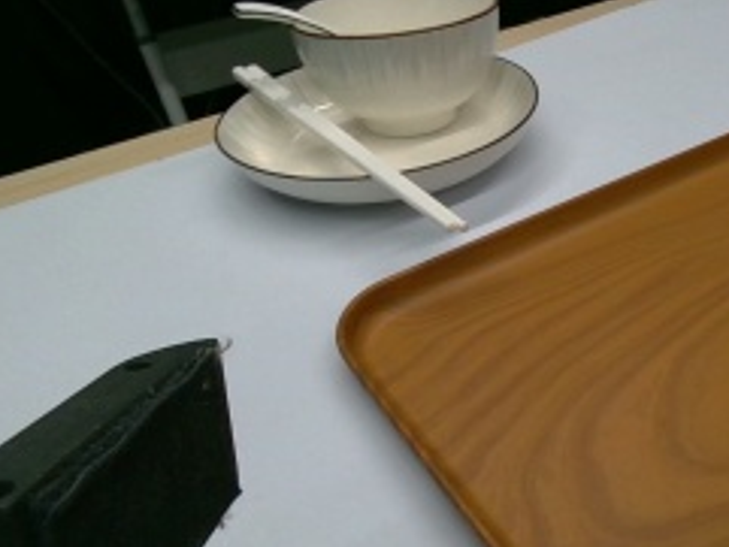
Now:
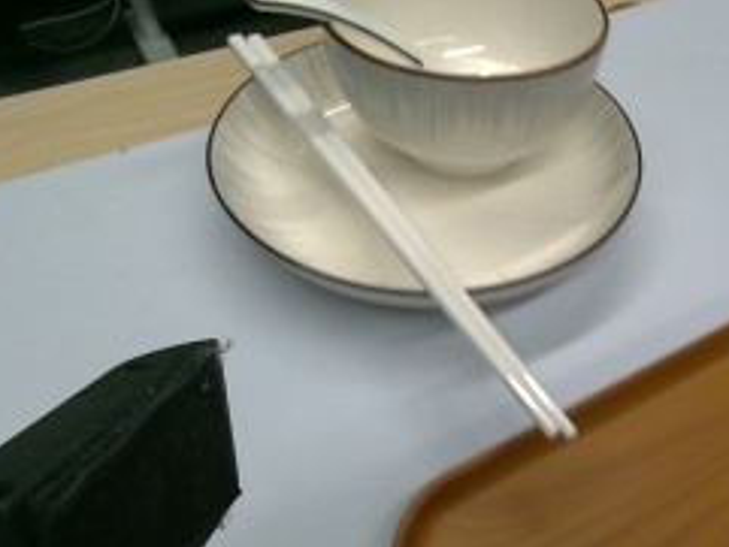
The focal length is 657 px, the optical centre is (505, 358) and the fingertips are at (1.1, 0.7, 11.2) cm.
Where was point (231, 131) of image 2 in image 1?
[234, 123]
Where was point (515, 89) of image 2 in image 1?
[423, 40]
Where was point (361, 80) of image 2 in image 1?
[318, 60]
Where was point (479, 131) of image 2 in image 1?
[404, 77]
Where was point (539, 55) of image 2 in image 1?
[442, 21]
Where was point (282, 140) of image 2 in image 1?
[277, 132]
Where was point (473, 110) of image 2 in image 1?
[396, 60]
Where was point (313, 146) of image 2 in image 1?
[291, 115]
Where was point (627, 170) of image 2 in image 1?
[527, 99]
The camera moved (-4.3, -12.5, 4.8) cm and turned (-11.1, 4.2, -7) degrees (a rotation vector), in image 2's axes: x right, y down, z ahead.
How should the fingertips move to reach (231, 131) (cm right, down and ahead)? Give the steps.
In image 1: (234, 123)
Lens distortion: small
Corrected for the turn = (234, 123) rotated by (11.1, -4.2, 7) degrees = (188, -85)
Disparity in y = -85 - 131 = -216 px
Pixels from centre = -85 - 358 = -443 px
Depth = (focal length × move down - pixels from centre × move ahead) / disparity = (657 × (-12.5) - (-443) × 4.8) / (-216) = (-8212.5 - (-2126.4)) / (-216) = -6086.1 / (-216) = 28.2 cm
Right of the camera = (x - centre x) × depth / focal length = (231 - 505) × 28.2 / 657 = -11.8 cm
Down from the camera = (y - centre y) × depth / focal length = (131 - 358) × 28.2 / 657 = -9.7 cm
Offset = (right, down, depth) - fingertips = (-11.8, -9.7, 28.2) - (1.1, 0.7, 11.2) = (-12.9, -10.4, 17.0) cm
Between the fingers? no
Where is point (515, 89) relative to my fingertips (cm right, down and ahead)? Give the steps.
In image 1: (423, 40)
Lens distortion: small
Corrected for the turn = (423, 40) rotated by (11.1, -4.2, 7) degrees = (413, -153)
Disparity in y = -153 - 89 = -242 px
Pixels from centre = -153 - 358 = -511 px
Depth = (focal length × move down - pixels from centre × move ahead) / disparity = (657 × (-12.5) - (-511) × 4.8) / (-242) = (-8212.5 - (-2452.8)) / (-242) = -5759.7 / (-242) = 23.8 cm
Right of the camera = (x - centre x) × depth / focal length = (515 - 505) × 23.8 / 657 = 0.4 cm
Down from the camera = (y - centre y) × depth / focal length = (89 - 358) × 23.8 / 657 = -9.7 cm
Offset = (right, down, depth) - fingertips = (0.4, -9.7, 23.8) - (1.1, 0.7, 11.2) = (-0.7, -10.4, 12.6) cm
Between the fingers? no
